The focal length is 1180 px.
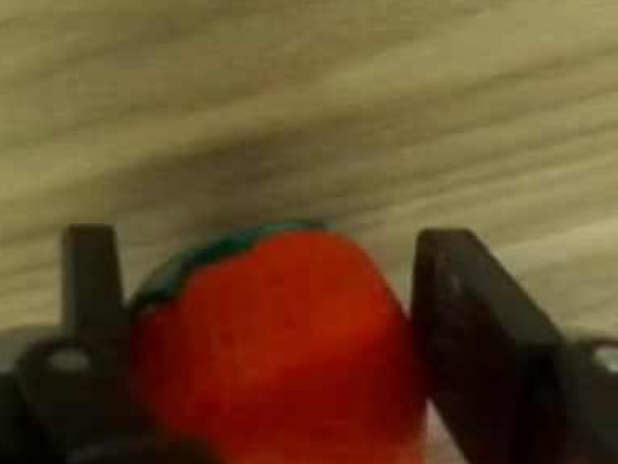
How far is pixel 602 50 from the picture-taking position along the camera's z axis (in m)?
0.201

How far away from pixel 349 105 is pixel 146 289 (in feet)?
0.168

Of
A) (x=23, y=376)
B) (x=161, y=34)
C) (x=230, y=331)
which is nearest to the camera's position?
(x=23, y=376)

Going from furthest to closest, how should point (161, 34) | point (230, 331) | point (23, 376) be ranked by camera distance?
point (161, 34) > point (230, 331) > point (23, 376)

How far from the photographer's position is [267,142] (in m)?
0.201

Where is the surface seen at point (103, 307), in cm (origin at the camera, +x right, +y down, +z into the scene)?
(-2.4, 0.9, 13.8)

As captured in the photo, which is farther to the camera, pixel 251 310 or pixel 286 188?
pixel 286 188

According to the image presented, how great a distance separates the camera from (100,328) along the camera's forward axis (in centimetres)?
13.4

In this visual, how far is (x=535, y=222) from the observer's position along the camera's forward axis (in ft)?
0.705

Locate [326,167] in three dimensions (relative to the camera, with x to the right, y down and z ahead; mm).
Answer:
(3, -11, 205)

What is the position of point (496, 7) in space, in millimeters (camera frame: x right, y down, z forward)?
(29, -36, 195)

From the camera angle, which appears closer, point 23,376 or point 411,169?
point 23,376

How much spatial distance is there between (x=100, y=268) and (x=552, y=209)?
9.4 cm

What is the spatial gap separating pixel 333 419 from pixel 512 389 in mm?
25

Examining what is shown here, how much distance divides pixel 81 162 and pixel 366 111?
4.9 centimetres

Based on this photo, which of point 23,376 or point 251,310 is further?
point 251,310

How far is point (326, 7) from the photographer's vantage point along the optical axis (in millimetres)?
191

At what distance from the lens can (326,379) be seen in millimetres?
157

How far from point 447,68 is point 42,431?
0.109 m

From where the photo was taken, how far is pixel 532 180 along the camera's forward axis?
8.30 inches

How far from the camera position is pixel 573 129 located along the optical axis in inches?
8.16

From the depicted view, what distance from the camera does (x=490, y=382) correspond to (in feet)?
0.490

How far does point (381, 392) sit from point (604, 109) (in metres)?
0.072
